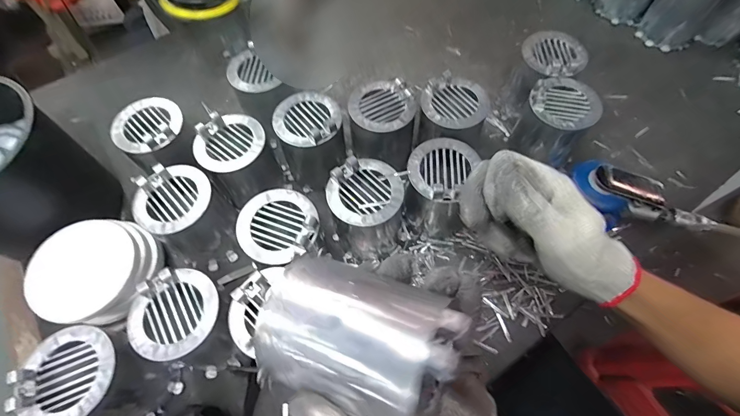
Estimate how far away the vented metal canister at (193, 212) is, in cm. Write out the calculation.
Opposite edges: (139, 176), (236, 263)
Physical span ~ 16.3 cm
Span in the image = sqrt((236 - 139)**2 + (263 - 176)**2) = 130 px
Focal length ~ 360 px
Depth = focal length * physical span / span in the image = 360 * 16.3 / 130 = 45.1 cm
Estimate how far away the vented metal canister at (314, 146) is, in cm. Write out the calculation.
Opposite edges: (314, 91), (314, 190)
Physical span ~ 13.7 cm
Span in the image = 190 - 91 = 99 px
Depth = focal length * physical span / span in the image = 360 * 13.7 / 99 = 49.8 cm
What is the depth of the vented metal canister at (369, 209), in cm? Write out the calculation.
Opposite edges: (363, 158), (363, 261)
Physical span ~ 12.9 cm
Span in the image = 261 - 158 = 103 px
Depth = focal length * physical span / span in the image = 360 * 12.9 / 103 = 45.1 cm
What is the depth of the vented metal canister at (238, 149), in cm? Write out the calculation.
Opposite edges: (203, 102), (254, 195)
Physical span ~ 14.6 cm
Span in the image = sqrt((254 - 203)**2 + (195 - 102)**2) = 106 px
Depth = focal length * physical span / span in the image = 360 * 14.6 / 106 = 49.6 cm
